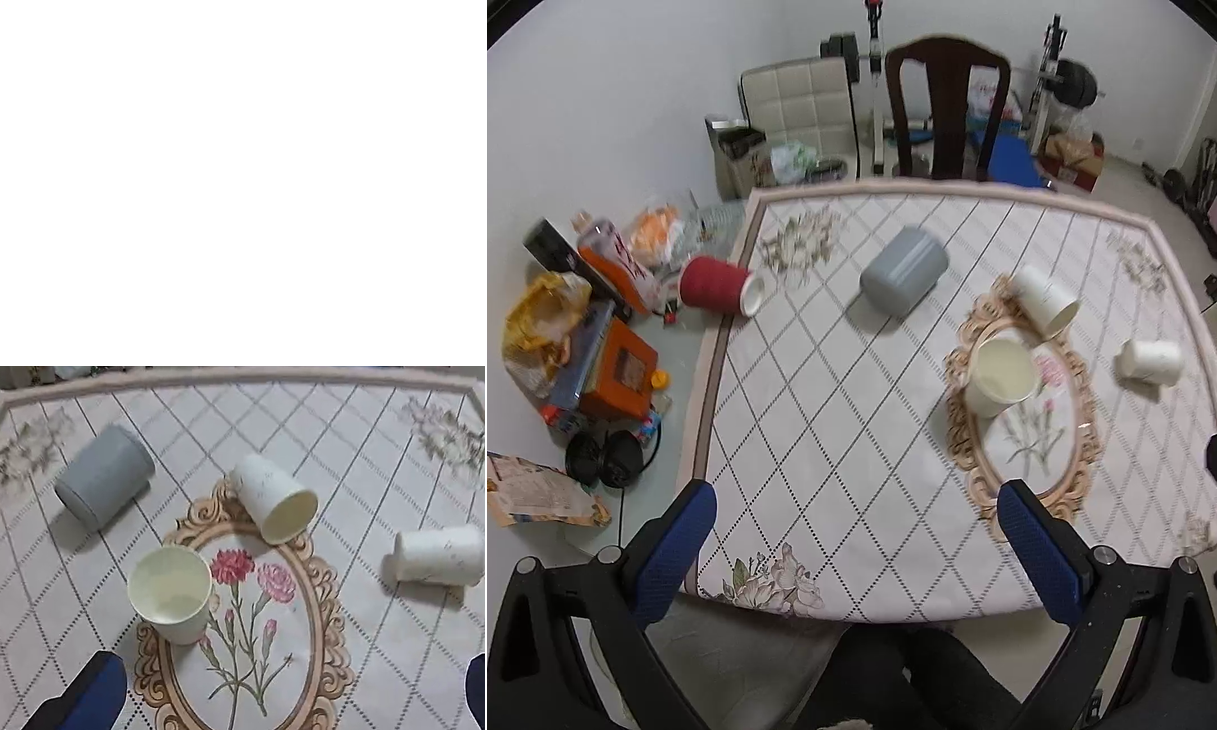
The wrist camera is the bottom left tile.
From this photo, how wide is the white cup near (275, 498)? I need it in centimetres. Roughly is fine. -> 6
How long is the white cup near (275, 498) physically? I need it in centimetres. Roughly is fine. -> 10
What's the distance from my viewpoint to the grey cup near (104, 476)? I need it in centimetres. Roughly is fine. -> 41
